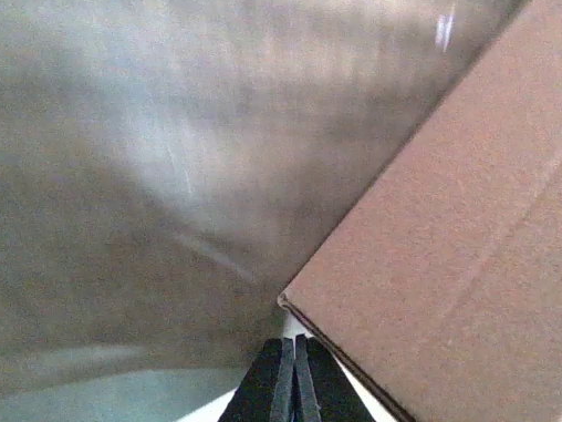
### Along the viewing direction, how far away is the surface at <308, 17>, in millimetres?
Roughly 66 millimetres

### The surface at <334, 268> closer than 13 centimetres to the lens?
Yes

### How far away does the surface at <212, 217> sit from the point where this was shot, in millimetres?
Roughly 71 millimetres

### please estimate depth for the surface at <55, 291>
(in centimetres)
Roughly 6.0 centimetres

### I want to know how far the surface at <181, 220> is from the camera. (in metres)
Roughly 0.068 metres

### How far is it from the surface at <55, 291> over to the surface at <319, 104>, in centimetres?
Roughly 5.0 centimetres

